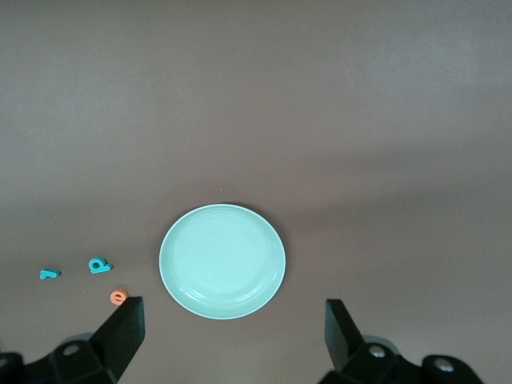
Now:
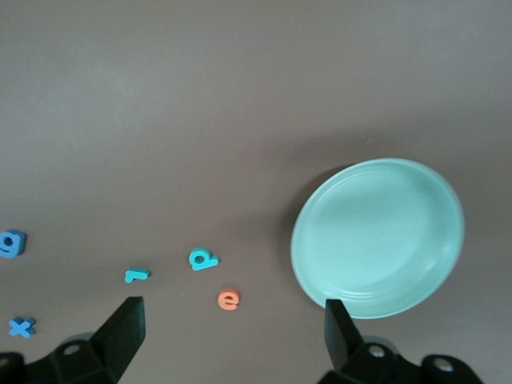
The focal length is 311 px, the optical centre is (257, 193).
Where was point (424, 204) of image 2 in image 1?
[262, 237]
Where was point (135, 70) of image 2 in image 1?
[52, 128]
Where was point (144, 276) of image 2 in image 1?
[54, 275]
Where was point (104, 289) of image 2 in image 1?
[23, 283]
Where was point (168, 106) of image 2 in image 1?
[75, 155]
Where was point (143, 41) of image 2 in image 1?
[58, 110]
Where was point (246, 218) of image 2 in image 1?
[131, 237]
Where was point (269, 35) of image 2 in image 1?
[147, 112]
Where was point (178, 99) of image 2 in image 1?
[83, 151]
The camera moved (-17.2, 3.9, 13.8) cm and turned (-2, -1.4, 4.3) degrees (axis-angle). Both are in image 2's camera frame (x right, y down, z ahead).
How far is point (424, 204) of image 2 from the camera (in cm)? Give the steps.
In image 1: (262, 237)
Lens distortion: small
With the camera's turn undone = (262, 237) rotated by (2, 1.4, -4.3) degrees = (272, 225)
Disparity in x = 272 − 424 = -152 px
Pixels from centre = 272 − 257 = 15 px
Depth = (focal length × move right − pixels from centre × move ahead) ÷ disparity = (311 × (-17.2) − 15 × 13.8) ÷ (-152) = (-5349.2 − 207) ÷ (-152) = -5556.2 ÷ (-152) = 36.6 cm
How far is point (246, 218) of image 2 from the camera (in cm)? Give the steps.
In image 1: (131, 237)
Lens distortion: small
With the camera's turn undone = (131, 237) rotated by (2, 1.4, -4.3) degrees = (144, 235)
Disparity in x = 144 − 246 = -102 px
Pixels from centre = 144 − 257 = -113 px
Depth = (focal length × move right − pixels from centre × move ahead) ÷ disparity = (311 × (-17.2) − (-113) × 13.8) ÷ (-102) = (-5349.2 − (-1559.4)) ÷ (-102) = -3789.8 ÷ (-102) = 37.2 cm
